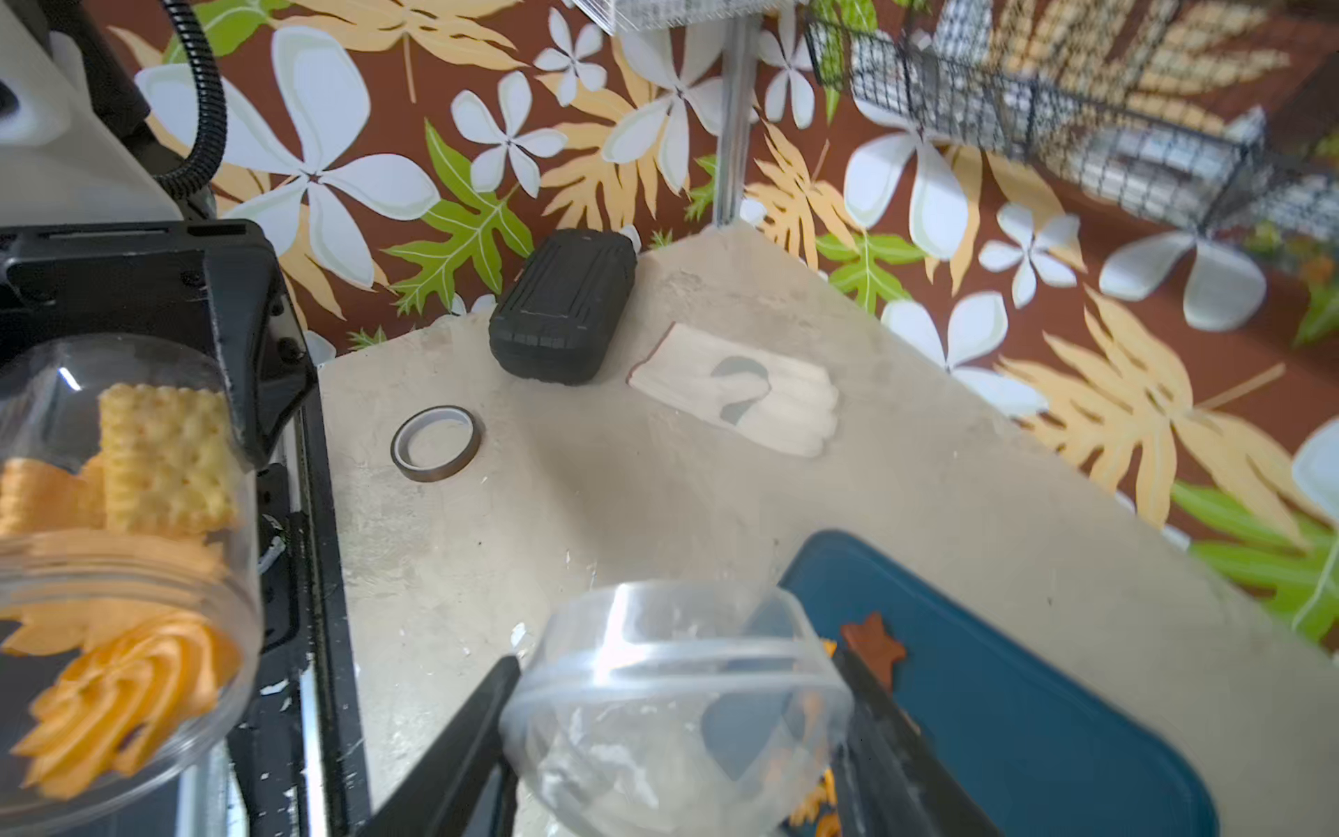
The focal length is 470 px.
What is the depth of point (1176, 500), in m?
0.456
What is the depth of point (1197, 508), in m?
0.444
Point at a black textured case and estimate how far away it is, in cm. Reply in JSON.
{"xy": [555, 321], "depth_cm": 56.3}
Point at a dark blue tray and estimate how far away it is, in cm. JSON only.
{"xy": [1057, 765], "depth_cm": 34.0}
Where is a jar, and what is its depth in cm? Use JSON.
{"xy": [132, 629], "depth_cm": 11.3}
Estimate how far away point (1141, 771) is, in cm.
33.7
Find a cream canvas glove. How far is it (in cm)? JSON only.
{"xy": [760, 393], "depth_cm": 56.0}
